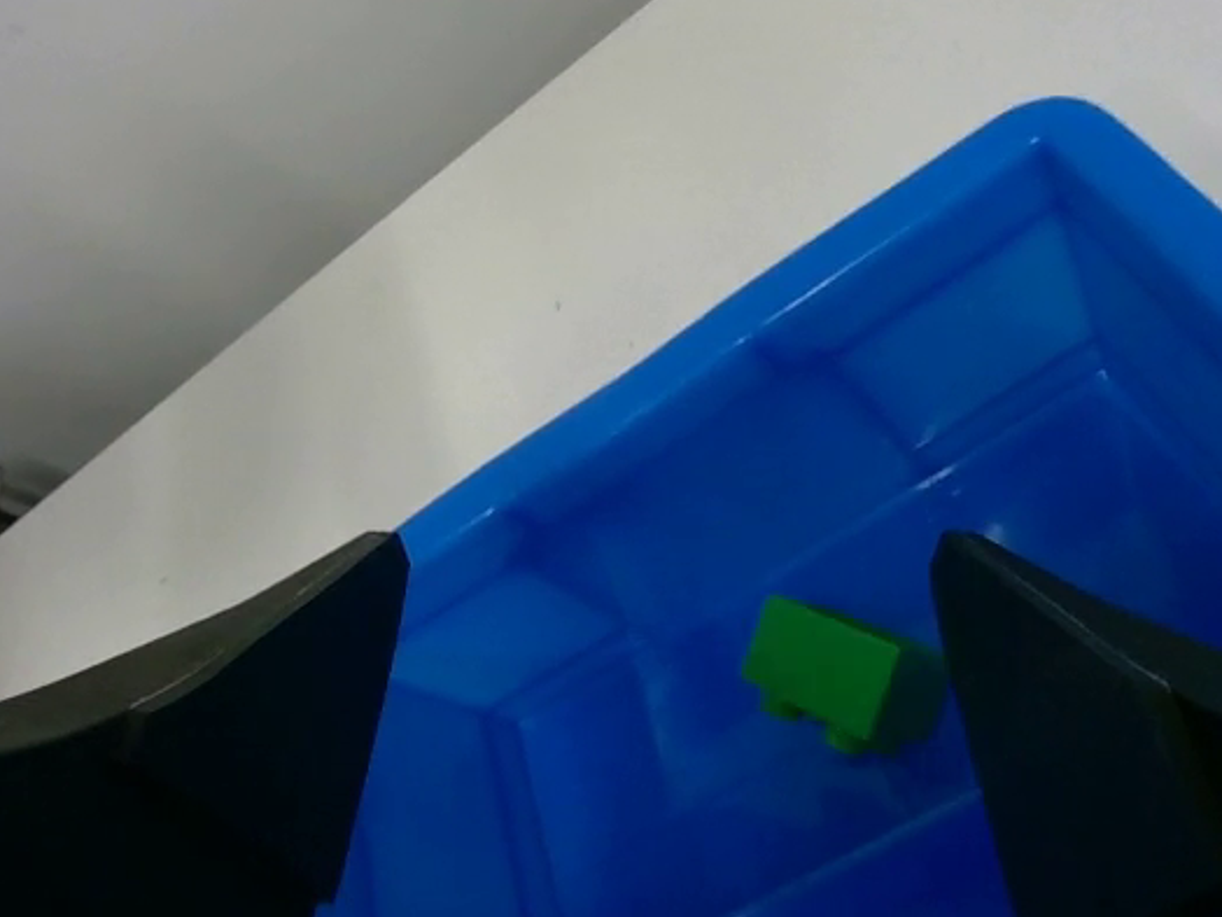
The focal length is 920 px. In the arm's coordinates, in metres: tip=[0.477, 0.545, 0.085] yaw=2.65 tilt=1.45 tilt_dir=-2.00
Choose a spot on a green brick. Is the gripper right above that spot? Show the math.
Green brick: pixel (871, 682)
Going straight down, the gripper lands at: (812, 672)
Error right in the picture ≈ 0.013 m
Error up in the picture ≈ -0.005 m
Picture right, in the arm's axes = (cos(yaw), sin(yaw)) = (cos(2.65), sin(2.65)) = (-0.882, 0.472)
Picture up, in the arm's axes = (-sin(yaw), cos(yaw)) = (-0.472, -0.882)
Move = error right · picture right + error up · picture up = 0.013 · (-0.882, 0.472) + (-0.005) · (-0.472, -0.882) = (-0.009, 0.011) m
New position = tip + move = (0.477, 0.545) + (-0.009, 0.011) = (0.468, 0.556) m
Length of the move = √((-0.009)² + 0.011²) = 0.014 m
Lined up (within 0.02 m)? 0.014 < 0.02, so yes
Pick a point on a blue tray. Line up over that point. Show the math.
Blue tray: pixel (1036, 353)
Going straight down, the gripper lands at: (812, 672)
Error right in the picture ≈ 0.060 m
Error up in the picture ≈ 0.063 m
Picture right, in the arm's axes = (cos(yaw), sin(yaw)) = (cos(2.65), sin(2.65)) = (-0.882, 0.472)
Picture up, in the arm's axes = (-sin(yaw), cos(yaw)) = (-0.472, -0.882)
Move = error right · picture right + error up · picture up = 0.060 · (-0.882, 0.472) + 0.063 · (-0.472, -0.882) = (-0.083, -0.027) m
New position = tip + move = (0.477, 0.545) + (-0.083, -0.027) = (0.394, 0.518) m
Length of the move = √((-0.083)² + (-0.027)²) = 0.087 m
Lined up before moving (within 0.02 m)? 0.087 ≥ 0.02, so no
